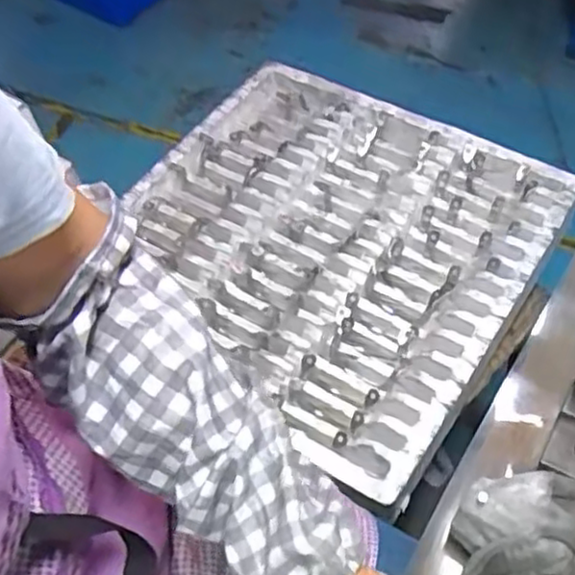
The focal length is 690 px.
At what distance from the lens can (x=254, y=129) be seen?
1103mm

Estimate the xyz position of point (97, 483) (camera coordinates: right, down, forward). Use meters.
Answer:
(-0.131, 0.136, 0.485)

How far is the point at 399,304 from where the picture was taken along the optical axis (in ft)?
2.952

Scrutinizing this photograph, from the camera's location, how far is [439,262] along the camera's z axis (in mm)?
921

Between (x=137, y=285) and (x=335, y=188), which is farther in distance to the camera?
(x=335, y=188)

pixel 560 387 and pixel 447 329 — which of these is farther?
pixel 447 329

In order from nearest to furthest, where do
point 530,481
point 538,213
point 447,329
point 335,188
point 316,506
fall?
point 316,506 → point 530,481 → point 447,329 → point 538,213 → point 335,188

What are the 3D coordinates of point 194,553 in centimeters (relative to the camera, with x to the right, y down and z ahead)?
(-6.7, 19.2, 49.9)

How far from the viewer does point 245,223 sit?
967 mm

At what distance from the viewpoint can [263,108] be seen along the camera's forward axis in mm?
1129

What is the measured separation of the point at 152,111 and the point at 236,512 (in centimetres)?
184.9

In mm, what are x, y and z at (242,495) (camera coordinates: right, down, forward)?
(-24, 113, 375)

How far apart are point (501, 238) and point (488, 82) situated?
4.004 feet

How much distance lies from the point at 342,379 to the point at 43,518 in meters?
0.490

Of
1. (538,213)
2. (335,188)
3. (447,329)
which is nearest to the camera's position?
(447,329)

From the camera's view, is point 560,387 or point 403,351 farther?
point 403,351

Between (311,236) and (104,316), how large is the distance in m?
0.592

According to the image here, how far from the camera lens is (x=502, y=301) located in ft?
2.779

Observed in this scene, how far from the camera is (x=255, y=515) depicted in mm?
380

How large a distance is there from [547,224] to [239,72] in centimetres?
127.7

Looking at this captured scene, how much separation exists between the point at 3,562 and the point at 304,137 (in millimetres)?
845

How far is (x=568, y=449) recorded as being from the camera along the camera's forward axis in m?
0.475

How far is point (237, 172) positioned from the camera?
3.455ft
